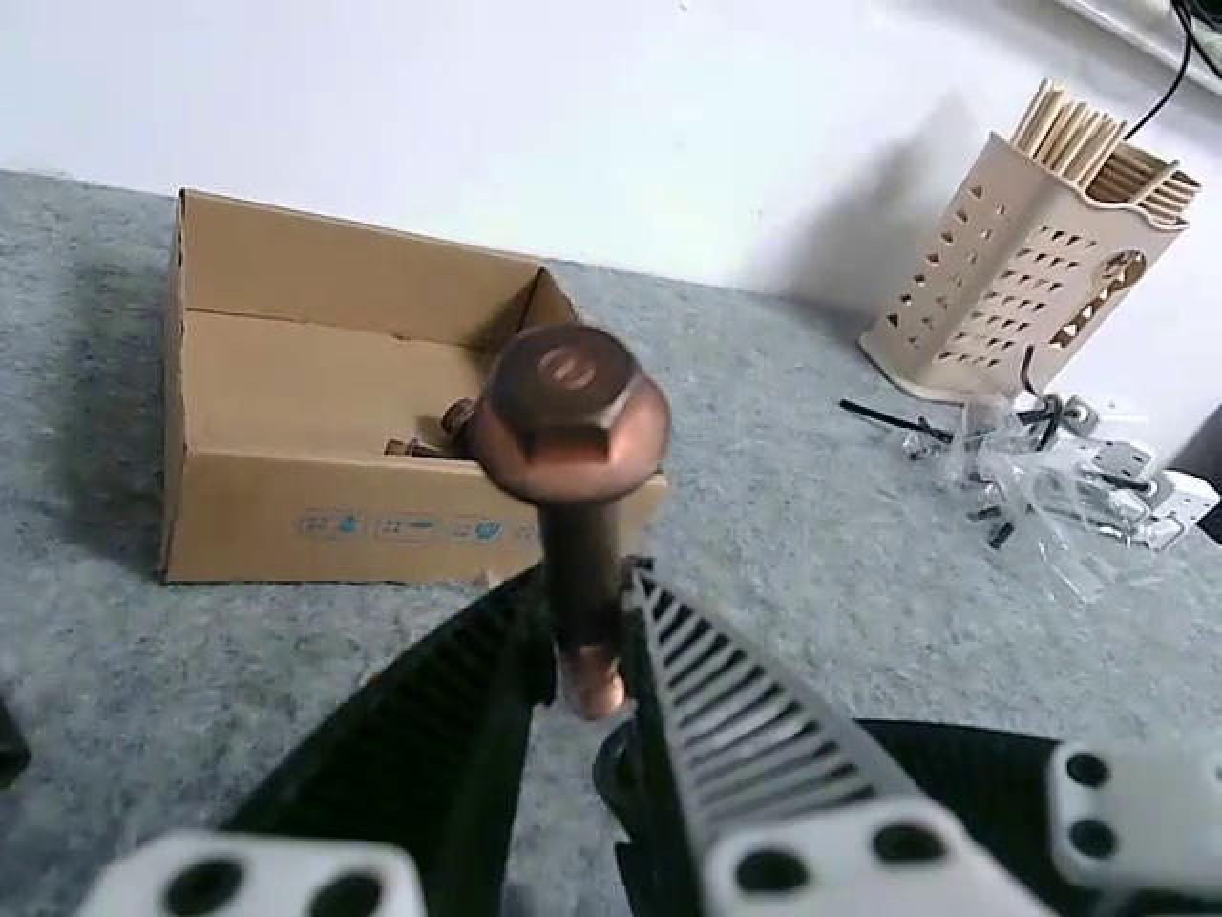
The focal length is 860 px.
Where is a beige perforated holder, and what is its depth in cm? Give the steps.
Location: (1032, 268)
Endpoints: (948, 399), (1080, 192)
Span in the image = √((1080 - 948)² + (399 - 192)²) = 246 px
Actual span ≈ 14.8 cm
Depth = focal length · actual span / span in the image = 860 · 14.8 / 246 = 51.7 cm
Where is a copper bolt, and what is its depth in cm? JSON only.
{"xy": [569, 409], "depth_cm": 8.9}
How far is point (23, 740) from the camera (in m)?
0.189
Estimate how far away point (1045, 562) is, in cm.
45.9
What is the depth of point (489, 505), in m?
0.266
